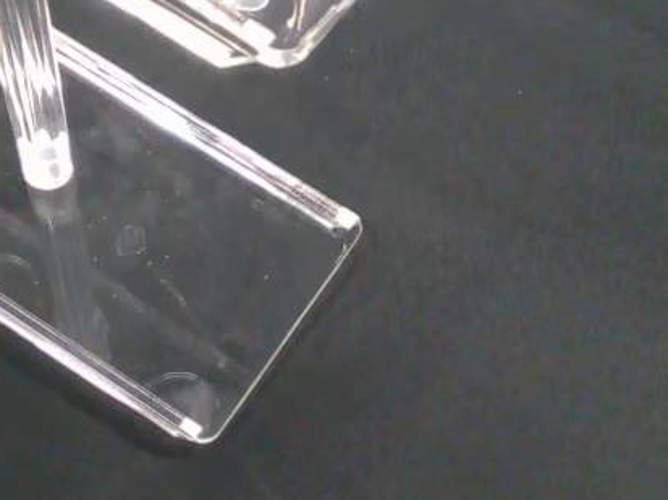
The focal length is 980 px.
Operator: Let me know the depth of the point at x=442, y=418. Report lengths in millimetres.
Robot: 328
Operator: Let me know the depth of the point at x=36, y=348. Report lengths in millimetres.
Robot: 317
Operator: Let me know the depth of the point at x=212, y=204. Report lengths in millimetres.
Robot: 349
